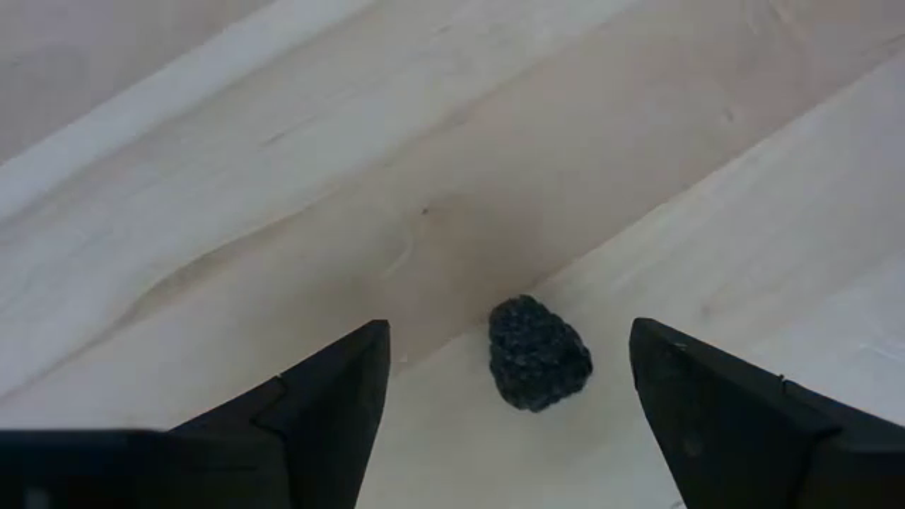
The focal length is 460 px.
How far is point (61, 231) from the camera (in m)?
0.106
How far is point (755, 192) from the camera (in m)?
0.122
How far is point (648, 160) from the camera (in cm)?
11.9
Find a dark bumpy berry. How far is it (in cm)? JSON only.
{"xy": [538, 355], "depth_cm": 10.8}
